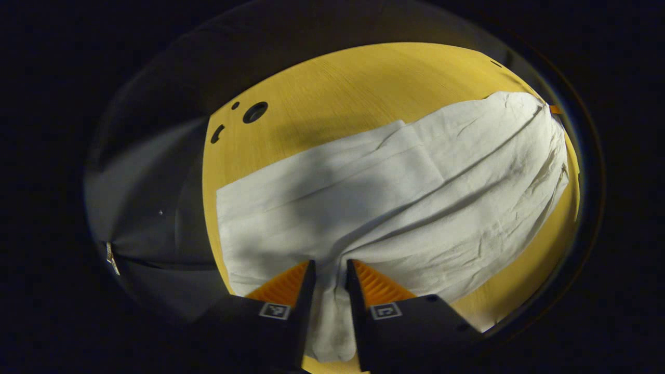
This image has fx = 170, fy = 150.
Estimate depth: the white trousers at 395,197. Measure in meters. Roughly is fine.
0.14 m
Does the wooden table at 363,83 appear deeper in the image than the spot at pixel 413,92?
Yes
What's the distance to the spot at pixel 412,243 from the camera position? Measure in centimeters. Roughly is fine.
13 cm
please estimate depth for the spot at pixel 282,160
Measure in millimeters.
189 mm
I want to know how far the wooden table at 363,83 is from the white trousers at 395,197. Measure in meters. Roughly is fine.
0.20 m
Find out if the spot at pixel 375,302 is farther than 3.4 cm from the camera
Yes
